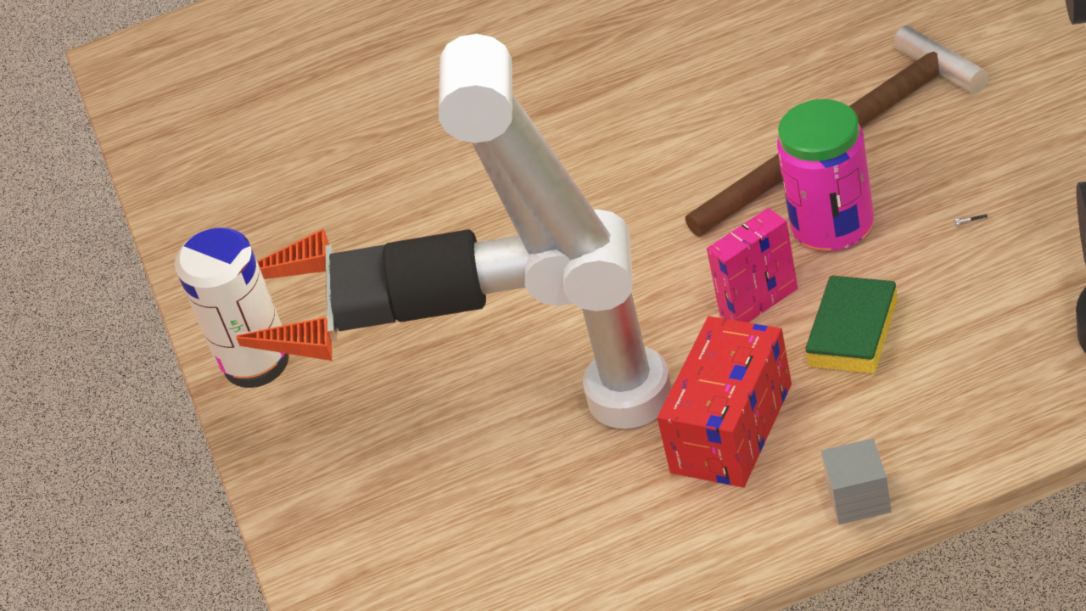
**Give the depth of the block at pixel (856,481) relative to the camera. I need it in m.**
~2.0 meters.

**Now find how far the box at pixel (752,267) is from the block at pixel (856,481). I need it in m.**
~0.3 meters.

**Estimate the true distance between the sponge at pixel (852,324) and the point at (294,248). I need it in m.**
~0.5 meters.

